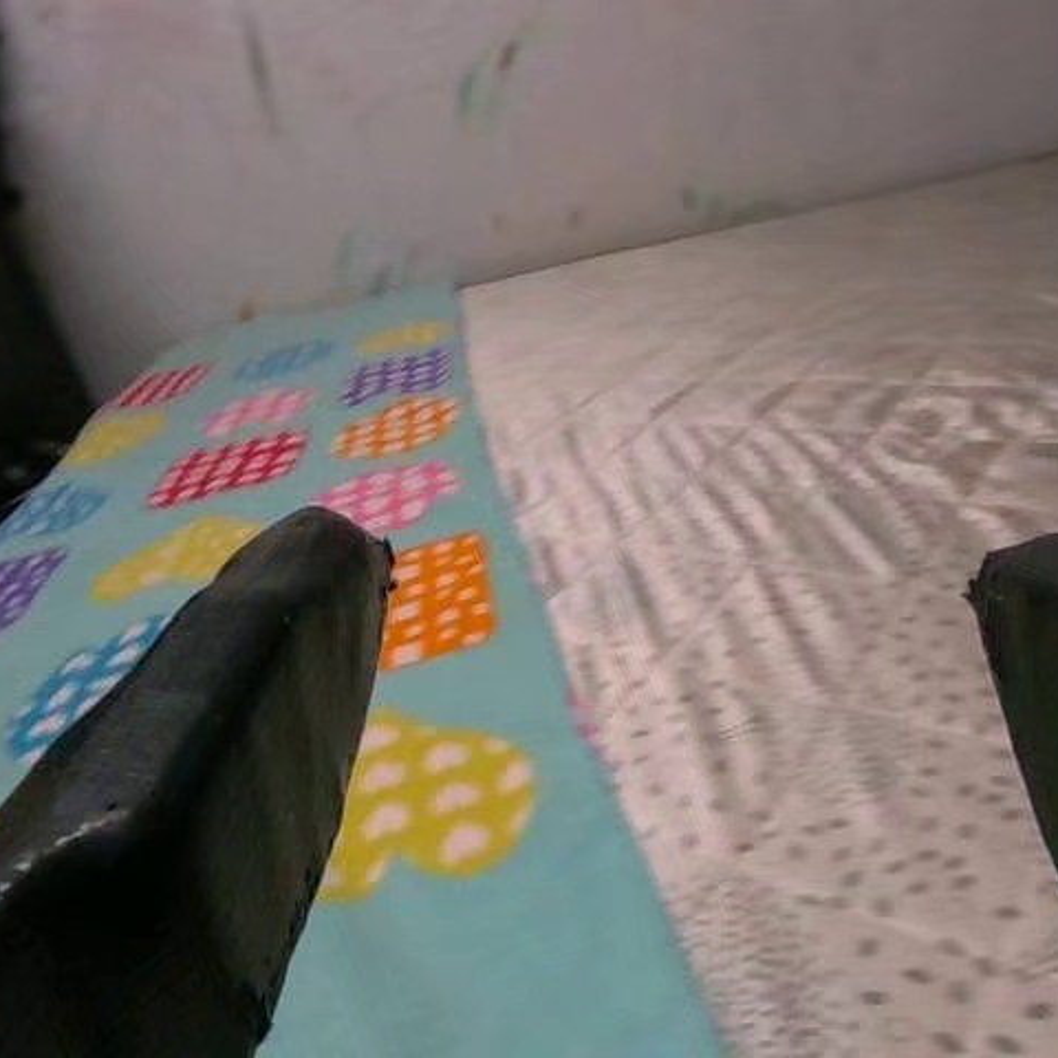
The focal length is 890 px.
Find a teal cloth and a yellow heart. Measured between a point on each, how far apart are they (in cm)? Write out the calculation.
Teal cloth: at (536, 953), depth ≈ 31.5 cm
Yellow heart: at (195, 552), depth ≈ 67.1 cm
Gap in the image plane ≈ 32.0 cm
Depth gap = 67.1 - 31.5 = 35.6 cm
Distance = √(gap in the image plane² + depth gap²) = √(32.0² + 35.6²) = 47.9 cm
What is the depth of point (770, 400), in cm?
73.7
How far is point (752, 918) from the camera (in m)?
0.318
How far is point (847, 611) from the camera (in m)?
0.466
